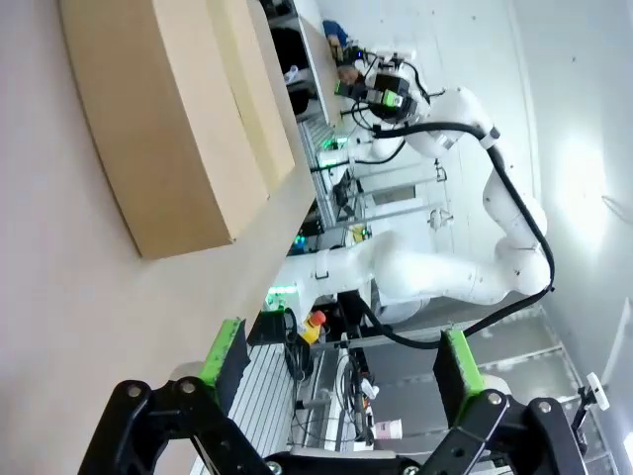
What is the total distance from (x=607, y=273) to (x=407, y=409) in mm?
1975

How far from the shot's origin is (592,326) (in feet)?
7.552

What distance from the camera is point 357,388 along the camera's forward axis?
3.832 ft

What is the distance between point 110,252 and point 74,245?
0.041 metres

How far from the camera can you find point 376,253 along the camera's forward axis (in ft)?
2.693

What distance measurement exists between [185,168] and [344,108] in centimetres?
218.0

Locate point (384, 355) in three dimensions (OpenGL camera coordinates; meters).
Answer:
(0.665, -1.122, -3.418)

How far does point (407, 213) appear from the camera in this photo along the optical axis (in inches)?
75.12

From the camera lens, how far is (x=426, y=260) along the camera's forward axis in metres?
0.762

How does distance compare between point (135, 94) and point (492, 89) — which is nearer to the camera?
point (135, 94)

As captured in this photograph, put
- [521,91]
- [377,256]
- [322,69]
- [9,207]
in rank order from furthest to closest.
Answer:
1. [521,91]
2. [322,69]
3. [377,256]
4. [9,207]

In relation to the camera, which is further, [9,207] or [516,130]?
[516,130]

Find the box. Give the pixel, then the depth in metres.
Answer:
(177, 118), 0.253 metres

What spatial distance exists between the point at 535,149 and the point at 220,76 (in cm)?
353.1

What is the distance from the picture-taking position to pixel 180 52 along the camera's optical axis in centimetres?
24.7

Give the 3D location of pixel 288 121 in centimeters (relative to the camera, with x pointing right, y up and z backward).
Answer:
(-7.5, 31.2, -88.6)

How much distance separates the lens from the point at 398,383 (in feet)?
10.079

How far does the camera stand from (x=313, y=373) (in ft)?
3.482
